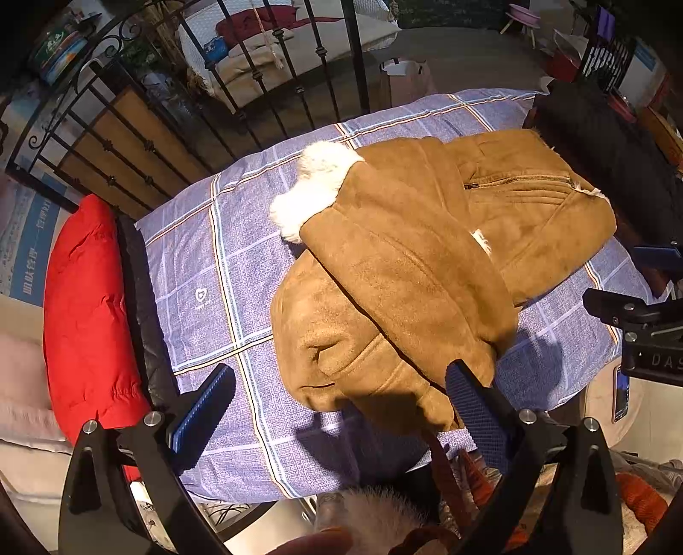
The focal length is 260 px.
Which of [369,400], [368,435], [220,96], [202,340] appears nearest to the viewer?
[369,400]

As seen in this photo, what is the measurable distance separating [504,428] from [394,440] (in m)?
0.302

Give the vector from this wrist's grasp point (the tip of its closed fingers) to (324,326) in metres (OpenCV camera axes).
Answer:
(-0.018, 0.005, 0.120)

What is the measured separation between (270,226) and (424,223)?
297mm

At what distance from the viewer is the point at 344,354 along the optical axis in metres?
0.243

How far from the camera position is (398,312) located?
23.2 cm

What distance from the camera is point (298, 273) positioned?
31.1 cm

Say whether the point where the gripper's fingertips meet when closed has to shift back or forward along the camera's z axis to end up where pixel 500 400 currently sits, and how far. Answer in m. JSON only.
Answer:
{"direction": "back", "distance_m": 0.056}

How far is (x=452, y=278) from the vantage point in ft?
0.775

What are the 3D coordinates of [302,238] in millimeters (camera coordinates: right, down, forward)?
(-49, -58, 318)

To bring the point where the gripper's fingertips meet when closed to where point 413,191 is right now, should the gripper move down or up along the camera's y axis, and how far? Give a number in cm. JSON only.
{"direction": "up", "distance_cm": 13.5}

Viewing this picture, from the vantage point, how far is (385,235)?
0.251 meters

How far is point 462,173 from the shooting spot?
13.05 inches

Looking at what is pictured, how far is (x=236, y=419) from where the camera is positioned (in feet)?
1.164

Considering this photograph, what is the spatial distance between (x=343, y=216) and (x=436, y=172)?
130mm

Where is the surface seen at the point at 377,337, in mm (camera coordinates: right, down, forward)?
(33, 49, 242)

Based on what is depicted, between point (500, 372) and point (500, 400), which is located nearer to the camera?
point (500, 400)

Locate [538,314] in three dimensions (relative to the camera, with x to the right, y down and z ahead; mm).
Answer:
(297, 45, 314)

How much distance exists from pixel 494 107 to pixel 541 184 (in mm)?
339

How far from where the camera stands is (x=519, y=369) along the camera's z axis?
29.7 cm

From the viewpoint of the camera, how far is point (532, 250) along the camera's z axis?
0.271m

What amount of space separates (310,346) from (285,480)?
0.815 ft

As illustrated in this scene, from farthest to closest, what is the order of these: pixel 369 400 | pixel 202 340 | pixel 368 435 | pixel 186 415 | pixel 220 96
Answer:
pixel 220 96 > pixel 202 340 > pixel 368 435 > pixel 369 400 > pixel 186 415

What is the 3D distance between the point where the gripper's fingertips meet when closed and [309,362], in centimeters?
13.7

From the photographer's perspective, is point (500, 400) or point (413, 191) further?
point (413, 191)

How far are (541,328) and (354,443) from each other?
320 millimetres

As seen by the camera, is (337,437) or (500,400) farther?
(337,437)
